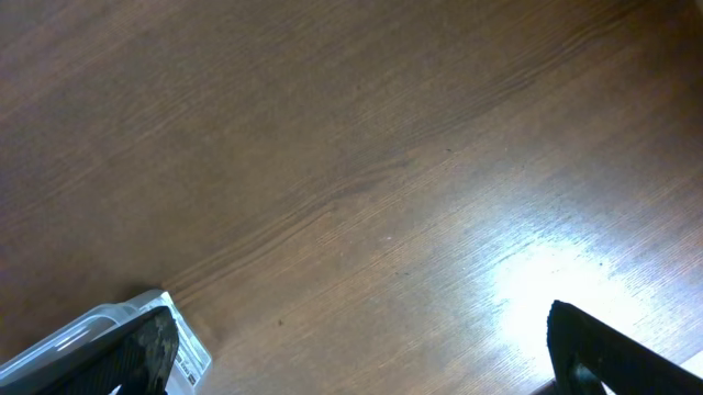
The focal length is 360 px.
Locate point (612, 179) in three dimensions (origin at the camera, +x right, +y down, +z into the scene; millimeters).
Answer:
(307, -20, 411)

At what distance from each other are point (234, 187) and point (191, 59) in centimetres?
14.6

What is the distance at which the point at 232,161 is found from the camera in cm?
39.0

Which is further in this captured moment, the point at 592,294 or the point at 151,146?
the point at 592,294

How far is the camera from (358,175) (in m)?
0.397

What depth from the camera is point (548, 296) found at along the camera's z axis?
0.413 m

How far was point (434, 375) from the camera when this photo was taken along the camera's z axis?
1.347 ft

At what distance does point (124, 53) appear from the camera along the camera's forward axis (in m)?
0.382

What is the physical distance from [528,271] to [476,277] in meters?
0.063

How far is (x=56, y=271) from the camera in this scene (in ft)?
1.268

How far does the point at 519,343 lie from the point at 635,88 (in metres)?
0.326

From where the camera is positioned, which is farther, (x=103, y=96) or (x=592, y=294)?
(x=592, y=294)

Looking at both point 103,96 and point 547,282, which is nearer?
point 103,96

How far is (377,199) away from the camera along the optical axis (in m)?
0.399

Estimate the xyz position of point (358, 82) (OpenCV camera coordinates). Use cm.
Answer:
(1.2, -12.5, 39.3)

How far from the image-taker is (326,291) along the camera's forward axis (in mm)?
401

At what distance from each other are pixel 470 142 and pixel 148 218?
36.7 cm

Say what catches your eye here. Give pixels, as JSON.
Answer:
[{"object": "label", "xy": [188, 340]}]
